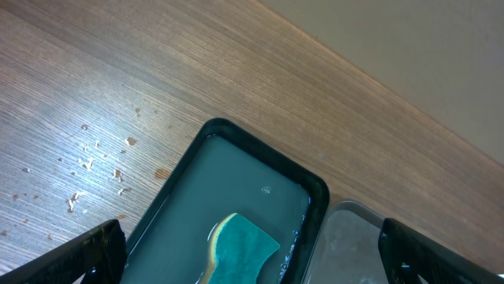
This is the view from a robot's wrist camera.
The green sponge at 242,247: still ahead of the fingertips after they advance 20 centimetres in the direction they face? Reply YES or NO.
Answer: NO.
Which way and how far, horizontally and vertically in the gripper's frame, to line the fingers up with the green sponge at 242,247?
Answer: Move 0.011 metres to the left and 0.155 metres down.
